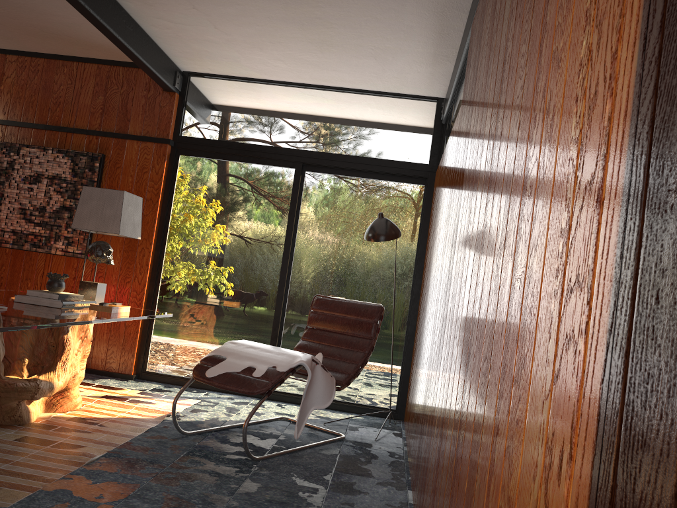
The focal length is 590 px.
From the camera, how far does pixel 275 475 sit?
9.40ft

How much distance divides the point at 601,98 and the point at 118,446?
292cm

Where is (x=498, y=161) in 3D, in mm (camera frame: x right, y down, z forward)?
(416, -241, 1520)

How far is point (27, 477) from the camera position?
242 cm

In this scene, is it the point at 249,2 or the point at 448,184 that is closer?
the point at 448,184

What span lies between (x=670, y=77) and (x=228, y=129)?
457 cm

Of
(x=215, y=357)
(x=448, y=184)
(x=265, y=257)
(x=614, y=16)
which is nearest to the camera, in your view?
(x=614, y=16)

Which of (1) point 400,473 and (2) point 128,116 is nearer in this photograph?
(1) point 400,473

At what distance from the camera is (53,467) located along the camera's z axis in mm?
2572

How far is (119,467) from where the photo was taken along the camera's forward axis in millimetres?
2678

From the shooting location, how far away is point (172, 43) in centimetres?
436

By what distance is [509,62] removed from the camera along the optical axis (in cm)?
156

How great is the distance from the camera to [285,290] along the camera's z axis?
476 cm

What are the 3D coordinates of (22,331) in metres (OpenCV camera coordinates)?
(-1.74, 0.43, 3.23)

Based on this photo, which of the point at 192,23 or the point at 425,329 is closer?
the point at 425,329

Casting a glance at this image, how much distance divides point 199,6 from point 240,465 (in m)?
2.74

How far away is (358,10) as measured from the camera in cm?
344

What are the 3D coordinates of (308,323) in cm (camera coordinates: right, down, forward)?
(-22, 50, 424)

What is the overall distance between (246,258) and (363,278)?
970mm

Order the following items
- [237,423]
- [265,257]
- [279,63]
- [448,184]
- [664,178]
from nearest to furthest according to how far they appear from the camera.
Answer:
[664,178] → [448,184] → [237,423] → [279,63] → [265,257]

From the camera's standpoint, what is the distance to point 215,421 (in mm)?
3751

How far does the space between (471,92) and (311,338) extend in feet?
7.22

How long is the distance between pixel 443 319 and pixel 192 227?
2949 mm
